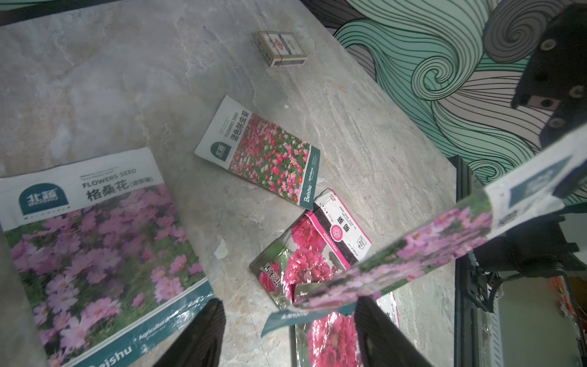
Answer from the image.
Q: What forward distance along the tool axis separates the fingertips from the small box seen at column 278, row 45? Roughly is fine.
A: The small box seen at column 278, row 45: 38 centimetres.
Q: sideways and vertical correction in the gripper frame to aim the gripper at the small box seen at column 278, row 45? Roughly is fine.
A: You'd move 2 centimetres left and 14 centimetres up.
